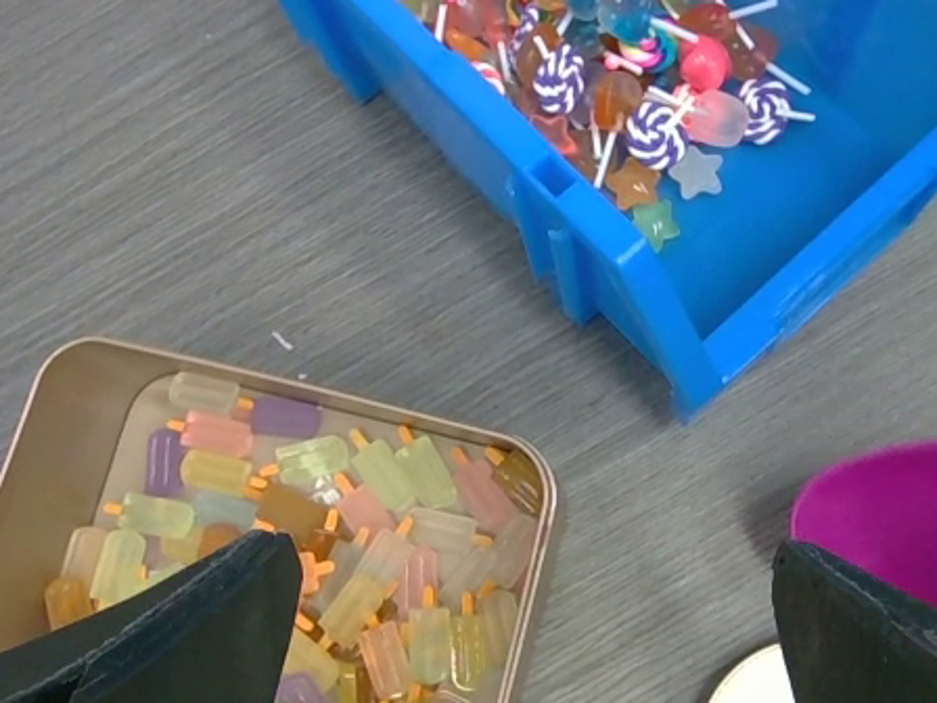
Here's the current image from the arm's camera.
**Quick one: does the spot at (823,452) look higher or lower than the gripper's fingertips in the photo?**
higher

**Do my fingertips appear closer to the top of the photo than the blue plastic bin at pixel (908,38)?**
no

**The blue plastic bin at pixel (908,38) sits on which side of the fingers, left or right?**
right

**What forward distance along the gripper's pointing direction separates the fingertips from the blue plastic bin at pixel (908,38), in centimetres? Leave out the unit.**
19.7

